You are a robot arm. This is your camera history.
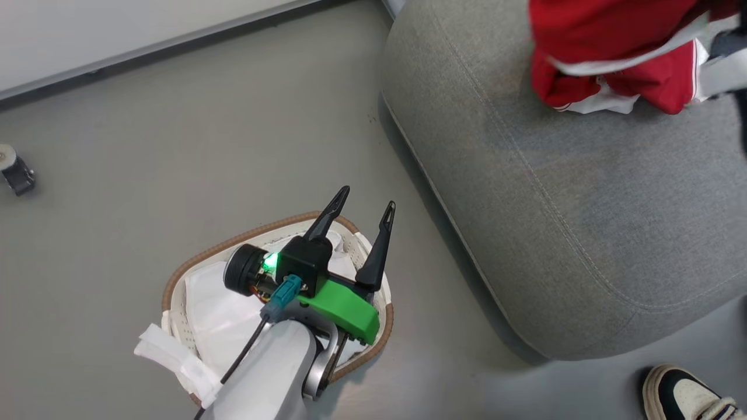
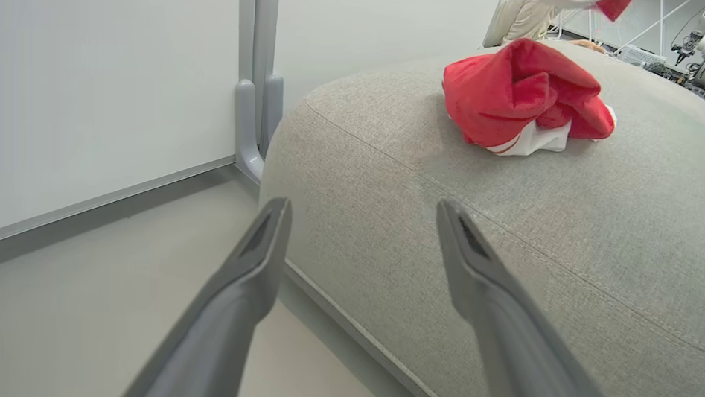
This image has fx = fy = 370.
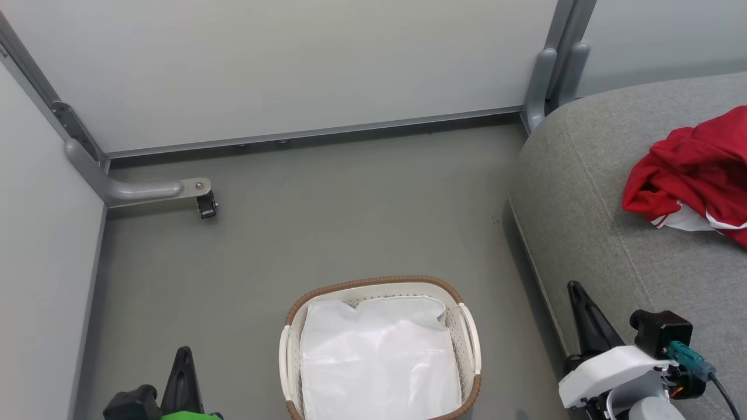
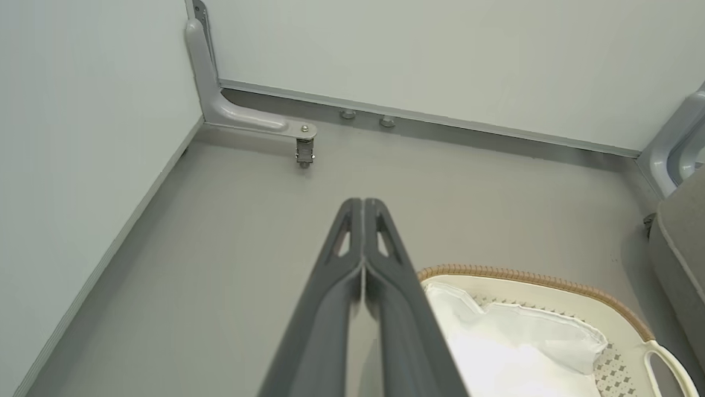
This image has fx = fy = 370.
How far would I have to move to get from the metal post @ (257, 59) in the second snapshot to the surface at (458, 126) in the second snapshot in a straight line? 435 mm
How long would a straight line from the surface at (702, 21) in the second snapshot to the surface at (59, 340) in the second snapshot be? 2933 mm
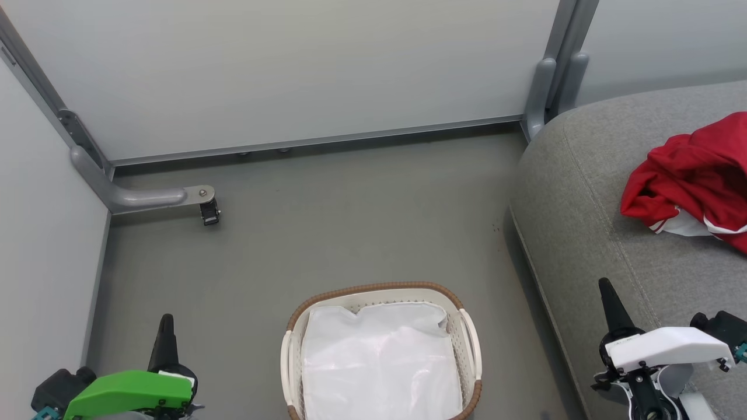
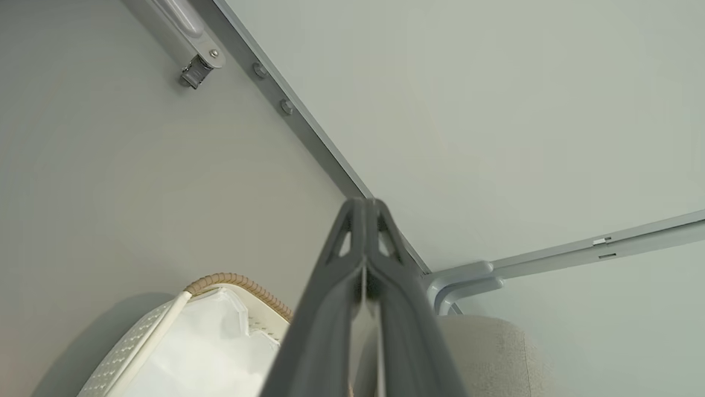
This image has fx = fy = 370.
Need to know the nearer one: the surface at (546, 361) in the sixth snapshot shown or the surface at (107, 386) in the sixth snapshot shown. the surface at (107, 386) in the sixth snapshot shown
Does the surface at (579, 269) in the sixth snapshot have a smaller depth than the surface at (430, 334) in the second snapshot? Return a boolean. false
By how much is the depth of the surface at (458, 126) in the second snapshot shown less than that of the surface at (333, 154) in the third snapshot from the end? 357 mm
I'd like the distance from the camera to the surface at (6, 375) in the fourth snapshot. 324 mm
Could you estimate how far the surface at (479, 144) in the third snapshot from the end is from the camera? 830 mm
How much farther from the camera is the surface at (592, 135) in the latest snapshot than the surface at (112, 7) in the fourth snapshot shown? 247 mm
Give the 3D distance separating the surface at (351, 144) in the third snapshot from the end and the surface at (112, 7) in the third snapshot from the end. 484 mm
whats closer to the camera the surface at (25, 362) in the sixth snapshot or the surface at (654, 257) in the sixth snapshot the surface at (25, 362) in the sixth snapshot
